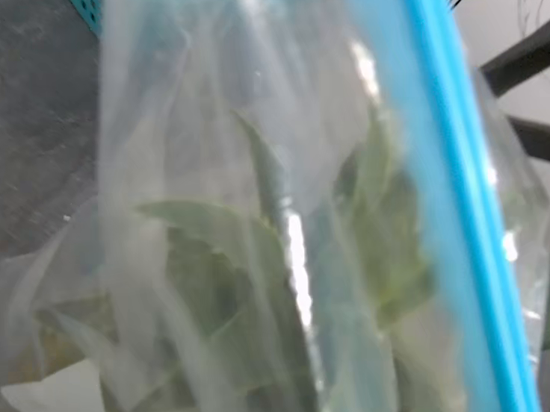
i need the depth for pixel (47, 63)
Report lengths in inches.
13.7in
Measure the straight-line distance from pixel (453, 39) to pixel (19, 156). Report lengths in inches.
12.1in
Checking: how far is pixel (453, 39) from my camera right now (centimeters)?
6.0cm
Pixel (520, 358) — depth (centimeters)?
7.8cm
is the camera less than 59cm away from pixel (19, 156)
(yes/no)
Yes
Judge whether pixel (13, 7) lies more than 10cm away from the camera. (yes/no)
Yes
